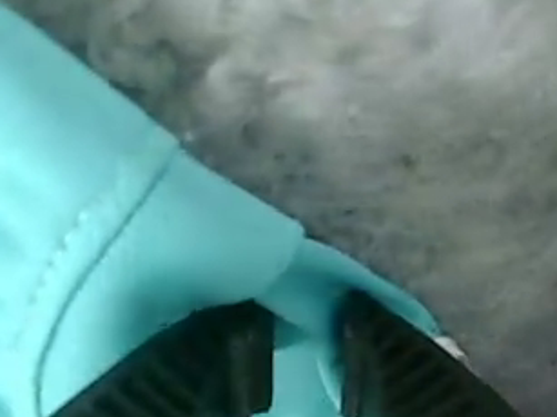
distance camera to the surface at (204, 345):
4.5 inches
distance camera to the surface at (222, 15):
4.0 inches
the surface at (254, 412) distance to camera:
4.9 inches
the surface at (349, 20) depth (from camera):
4.0 inches
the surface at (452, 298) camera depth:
4.7 inches
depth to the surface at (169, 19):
4.1 inches
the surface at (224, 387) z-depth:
4.5 inches
